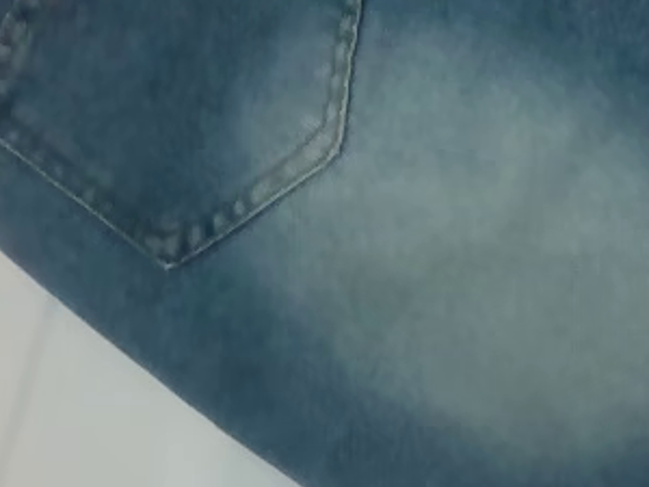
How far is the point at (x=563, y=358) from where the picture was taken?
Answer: 34.1 centimetres
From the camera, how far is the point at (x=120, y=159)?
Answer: 40.2 centimetres
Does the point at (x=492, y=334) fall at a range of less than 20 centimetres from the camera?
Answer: No
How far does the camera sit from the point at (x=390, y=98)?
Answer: 36.4 centimetres
